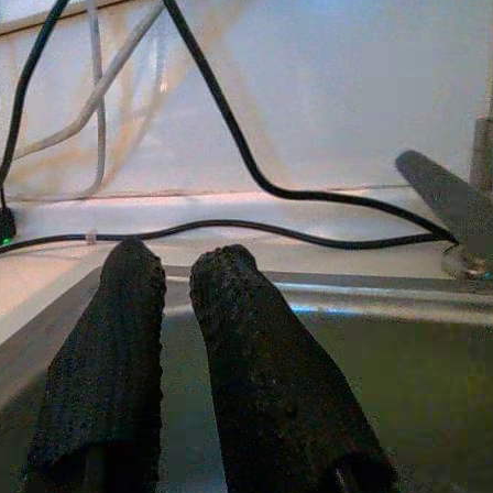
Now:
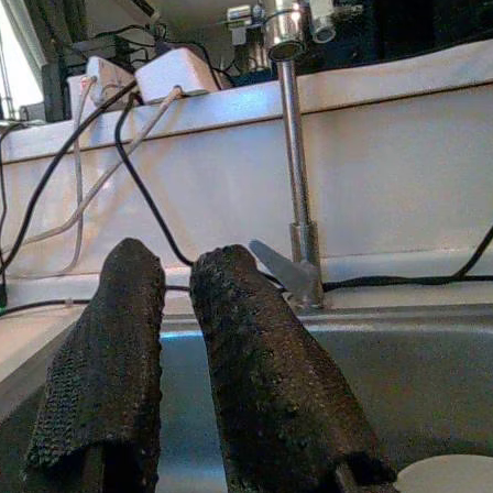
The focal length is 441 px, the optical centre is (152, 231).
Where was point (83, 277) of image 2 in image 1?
[113, 202]
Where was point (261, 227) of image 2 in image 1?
[404, 131]
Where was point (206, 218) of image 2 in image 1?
[305, 115]
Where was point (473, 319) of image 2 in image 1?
out of view
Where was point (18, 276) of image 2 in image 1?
[27, 198]
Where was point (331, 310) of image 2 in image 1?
out of view
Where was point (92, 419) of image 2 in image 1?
on the gripper
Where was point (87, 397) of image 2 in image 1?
on the gripper
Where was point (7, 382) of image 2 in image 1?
out of view
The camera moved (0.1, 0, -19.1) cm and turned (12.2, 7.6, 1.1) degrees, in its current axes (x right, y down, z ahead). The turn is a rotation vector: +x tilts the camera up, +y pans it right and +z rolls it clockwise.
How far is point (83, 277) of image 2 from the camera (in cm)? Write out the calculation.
Same point in image 1: (113, 202)
Lens distortion: small
With the camera's turn undone = (113, 202) rotated by (-12.2, -7.6, -1.1) degrees = (52, 298)
Shift in x = 52 - 83 = -31 px
Pixels from centre = 52 - 152 = -100 px
Depth = (focal length * move right - pixels from centre * move ahead) / shift = (441 * 0.1 - (-100) * (-19.1)) / (-31) = (44.1 - 1910) / (-31) = -1865.9 / (-31) = 60.2 cm
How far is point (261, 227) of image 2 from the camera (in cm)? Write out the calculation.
Same point in image 1: (404, 131)
Lens distortion: small
With the camera's turn undone = (404, 131) rotated by (-12.2, -7.6, -1.1) degrees = (325, 226)
Shift in x = 325 - 261 = 64 px
Pixels from centre = 325 - 152 = 173 px
Depth = (focal length * move right - pixels from centre * move ahead) / shift = (441 * 0.1 - 173 * (-19.1)) / 64 = (44.1 - (-3304.3)) / 64 = 3348.4 / 64 = 52.3 cm
